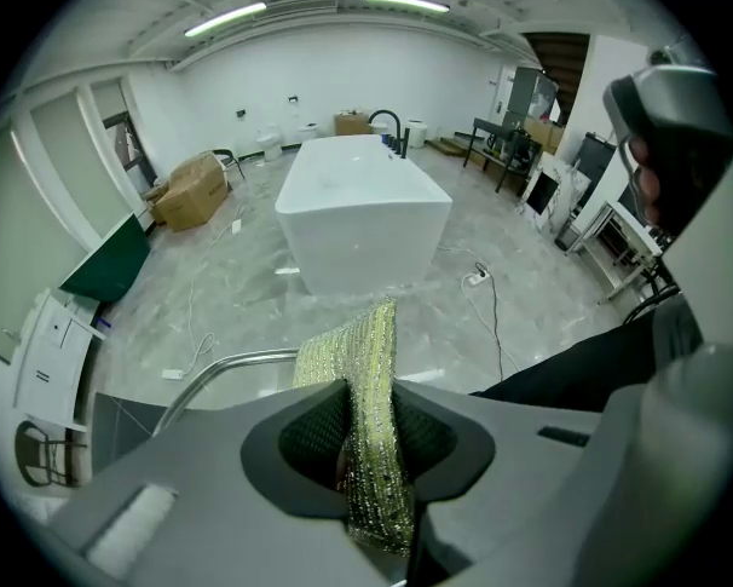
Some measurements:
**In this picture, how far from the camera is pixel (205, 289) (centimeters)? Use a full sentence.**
From where the picture was taken, pixel (205, 289) is about 113.7 centimeters away.

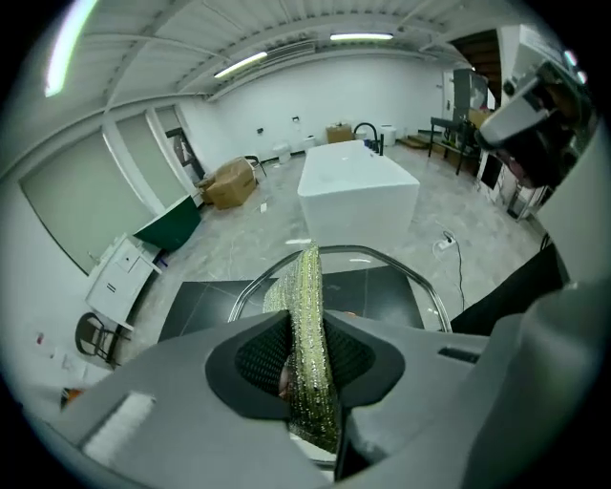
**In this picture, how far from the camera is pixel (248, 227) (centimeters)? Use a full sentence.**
From where the picture was taken, pixel (248, 227) is about 183.8 centimeters away.

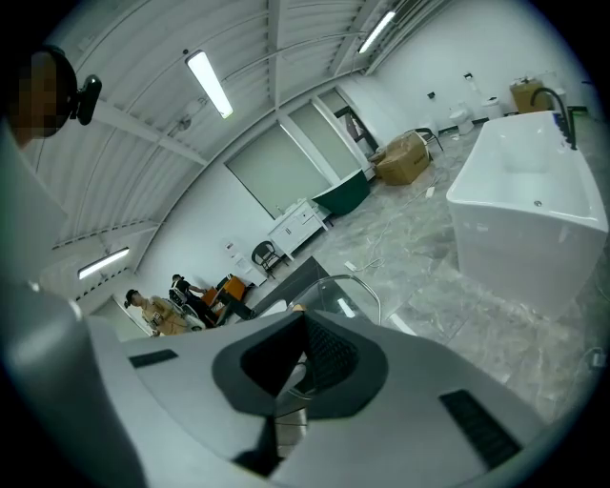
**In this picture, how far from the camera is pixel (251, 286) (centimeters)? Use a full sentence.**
From where the picture was taken, pixel (251, 286) is about 342.8 centimeters away.

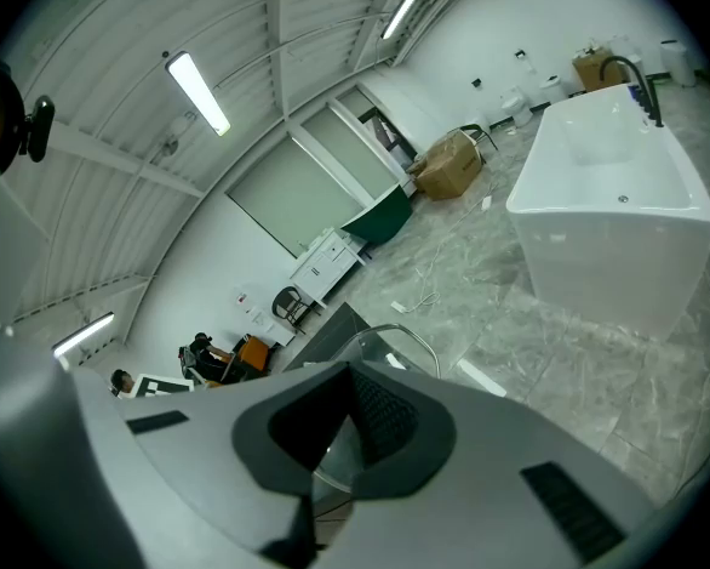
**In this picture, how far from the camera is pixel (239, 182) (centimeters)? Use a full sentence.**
From where the picture was taken, pixel (239, 182) is about 260.2 centimeters away.

